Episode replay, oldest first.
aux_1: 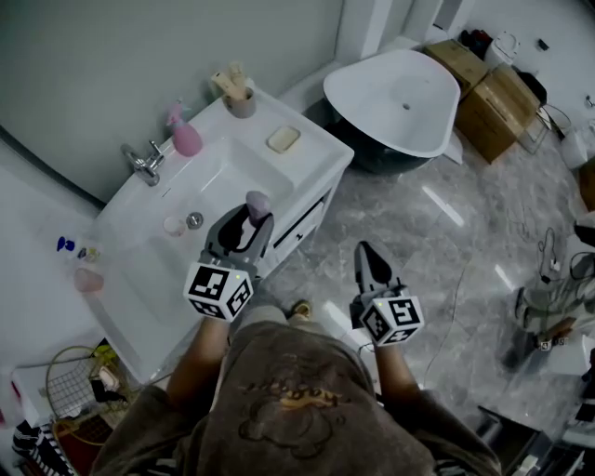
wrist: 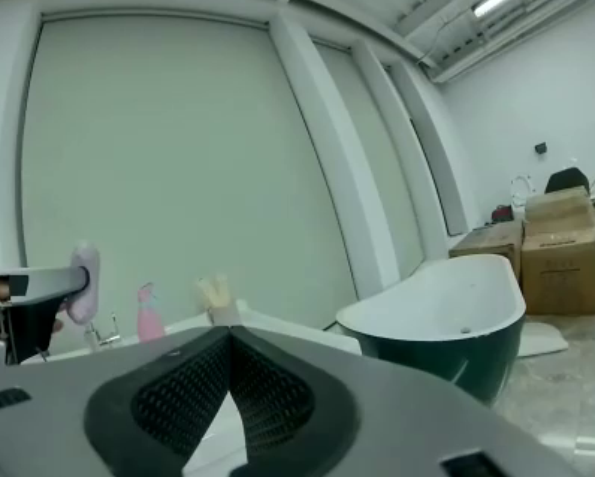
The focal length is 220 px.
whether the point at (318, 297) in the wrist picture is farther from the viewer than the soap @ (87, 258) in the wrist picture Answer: Yes
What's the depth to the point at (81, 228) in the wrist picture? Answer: 24.4 inches
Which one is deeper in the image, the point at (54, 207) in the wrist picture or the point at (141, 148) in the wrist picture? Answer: The point at (141, 148) in the wrist picture
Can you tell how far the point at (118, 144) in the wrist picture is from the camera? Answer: 28.9 inches
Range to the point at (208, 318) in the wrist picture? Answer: 28.9 inches
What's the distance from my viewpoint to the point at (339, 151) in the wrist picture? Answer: 51.9 inches
